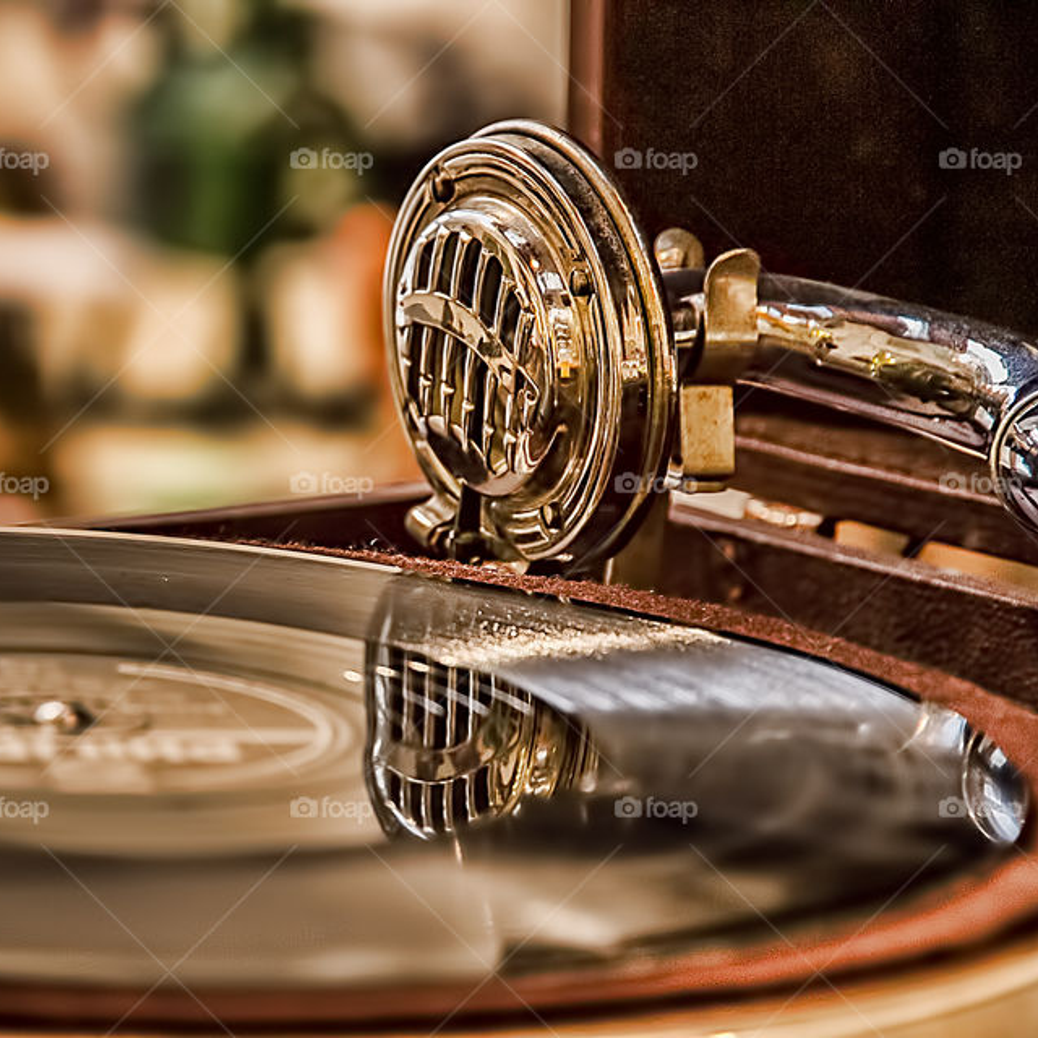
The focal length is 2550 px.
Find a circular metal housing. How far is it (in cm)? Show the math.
Position in the image: (527, 349)
Edges: (505, 122), (550, 557)
Size in pixels = √((550 − 505)² + (557 − 122)²) = 437 px
Actual size ≈ 5.7 cm
Depth = focal length × actual size / size in pixels = 2550 × 5.7 / 437 = 33.3 cm
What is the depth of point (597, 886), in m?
0.22
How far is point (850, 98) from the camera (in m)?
0.44
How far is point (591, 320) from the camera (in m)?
0.32
